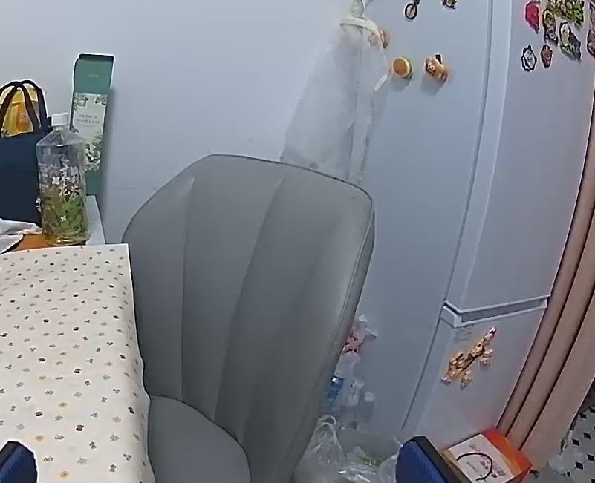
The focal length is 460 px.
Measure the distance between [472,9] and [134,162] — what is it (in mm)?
928

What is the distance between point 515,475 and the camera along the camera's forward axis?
3.767ft

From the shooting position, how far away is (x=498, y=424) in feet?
4.496

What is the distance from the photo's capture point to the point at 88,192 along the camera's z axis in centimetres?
105.5

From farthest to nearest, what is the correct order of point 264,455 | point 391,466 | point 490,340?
point 490,340
point 391,466
point 264,455

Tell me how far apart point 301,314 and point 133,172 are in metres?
0.740

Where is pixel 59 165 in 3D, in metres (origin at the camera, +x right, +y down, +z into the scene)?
(-0.389, -0.140, 0.683)

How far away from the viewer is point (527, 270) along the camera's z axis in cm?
111.4

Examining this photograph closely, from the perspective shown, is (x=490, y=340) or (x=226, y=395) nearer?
(x=226, y=395)

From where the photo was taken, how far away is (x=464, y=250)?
1.003m

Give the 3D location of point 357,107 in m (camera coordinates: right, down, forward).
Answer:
(0.181, -0.386, 1.276)

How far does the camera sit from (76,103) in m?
0.970

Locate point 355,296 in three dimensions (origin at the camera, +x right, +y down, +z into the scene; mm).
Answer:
(75, 69, 584)

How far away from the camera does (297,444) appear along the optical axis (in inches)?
23.14

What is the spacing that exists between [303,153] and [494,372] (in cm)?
83.8

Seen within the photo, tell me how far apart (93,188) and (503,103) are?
0.979m

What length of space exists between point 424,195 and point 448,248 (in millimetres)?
145

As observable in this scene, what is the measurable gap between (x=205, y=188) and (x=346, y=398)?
2.391ft

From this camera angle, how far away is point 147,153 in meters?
1.154

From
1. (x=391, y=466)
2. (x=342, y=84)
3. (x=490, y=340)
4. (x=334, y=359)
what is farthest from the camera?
(x=342, y=84)

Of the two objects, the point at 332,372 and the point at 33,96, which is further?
the point at 33,96

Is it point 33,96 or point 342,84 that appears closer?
point 33,96

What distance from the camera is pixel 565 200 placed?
1106 mm
